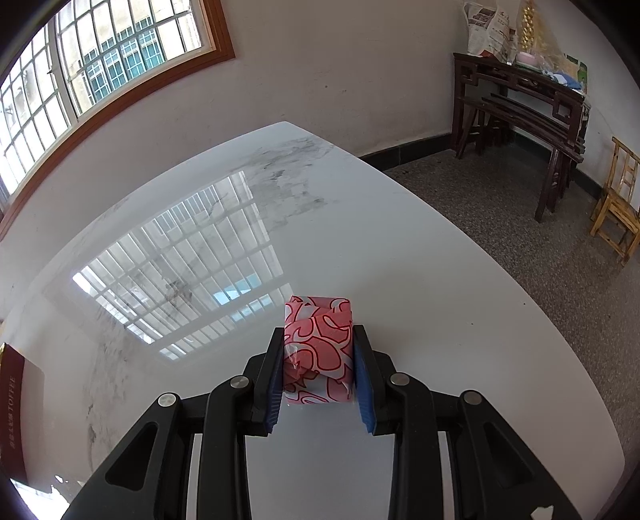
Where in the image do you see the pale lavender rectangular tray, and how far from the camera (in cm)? pale lavender rectangular tray not visible
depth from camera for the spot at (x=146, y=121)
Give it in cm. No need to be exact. 66
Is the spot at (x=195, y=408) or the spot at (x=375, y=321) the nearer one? spot at (x=195, y=408)
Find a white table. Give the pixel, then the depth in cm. (x=400, y=260), 16 centimeters
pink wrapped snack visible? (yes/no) yes
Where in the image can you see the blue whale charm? not in the image
